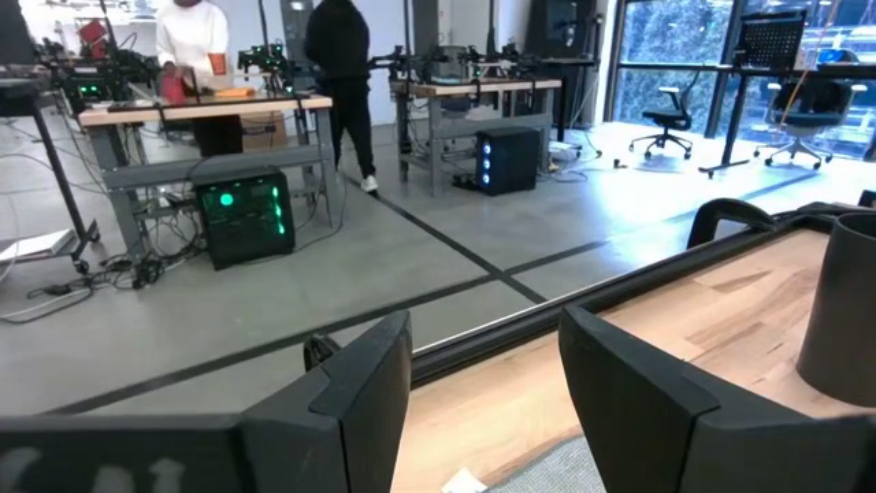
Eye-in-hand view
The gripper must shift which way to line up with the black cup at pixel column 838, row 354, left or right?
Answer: Right.
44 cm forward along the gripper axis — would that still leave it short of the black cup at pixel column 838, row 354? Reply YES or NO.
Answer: NO.
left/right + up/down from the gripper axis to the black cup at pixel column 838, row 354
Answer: Right: 29.1 cm, down: 13.3 cm.
